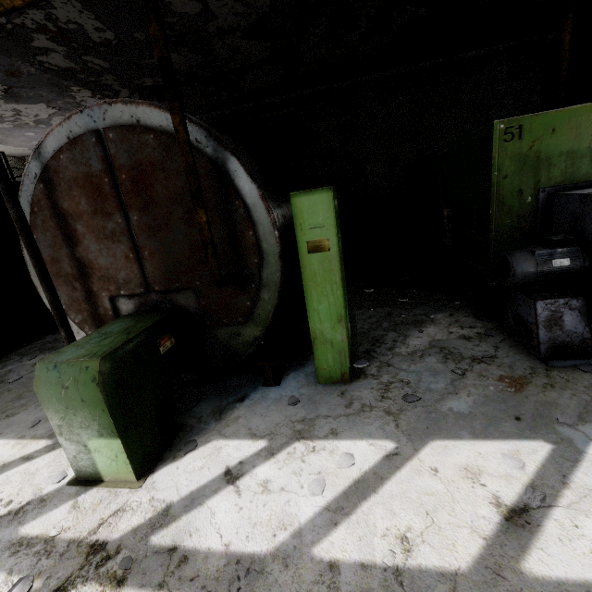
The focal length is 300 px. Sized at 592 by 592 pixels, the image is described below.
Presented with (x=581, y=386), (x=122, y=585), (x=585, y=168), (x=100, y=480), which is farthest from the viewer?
(x=585, y=168)

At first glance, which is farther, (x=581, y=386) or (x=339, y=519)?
(x=581, y=386)

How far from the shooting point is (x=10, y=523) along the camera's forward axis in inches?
106

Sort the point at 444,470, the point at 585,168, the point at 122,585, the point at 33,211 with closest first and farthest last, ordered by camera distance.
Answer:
the point at 122,585, the point at 444,470, the point at 33,211, the point at 585,168

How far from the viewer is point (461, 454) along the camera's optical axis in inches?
105

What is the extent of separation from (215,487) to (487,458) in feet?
8.02

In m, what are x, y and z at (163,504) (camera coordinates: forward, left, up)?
(2.63, 1.18, -1.86)

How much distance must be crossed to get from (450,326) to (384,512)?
11.6ft

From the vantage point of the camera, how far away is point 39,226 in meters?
3.83

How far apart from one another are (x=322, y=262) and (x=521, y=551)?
2.82 metres

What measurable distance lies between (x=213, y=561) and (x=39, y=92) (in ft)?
44.3

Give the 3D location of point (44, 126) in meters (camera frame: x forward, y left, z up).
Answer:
(12.30, 10.44, 7.06)

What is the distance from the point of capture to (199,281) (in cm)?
373

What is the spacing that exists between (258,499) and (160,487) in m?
1.00

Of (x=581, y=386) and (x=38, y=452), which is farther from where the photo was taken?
(x=38, y=452)

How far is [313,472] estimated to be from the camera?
8.91ft

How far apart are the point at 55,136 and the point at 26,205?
1.03 m

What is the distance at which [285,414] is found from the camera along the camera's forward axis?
11.5 feet

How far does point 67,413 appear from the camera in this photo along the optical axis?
274 centimetres

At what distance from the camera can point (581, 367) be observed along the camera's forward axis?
11.4 feet

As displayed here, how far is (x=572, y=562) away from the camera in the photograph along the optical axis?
1.83 metres

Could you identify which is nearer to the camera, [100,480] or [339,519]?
[339,519]

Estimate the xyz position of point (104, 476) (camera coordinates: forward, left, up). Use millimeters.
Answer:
(2953, 1915, -1804)
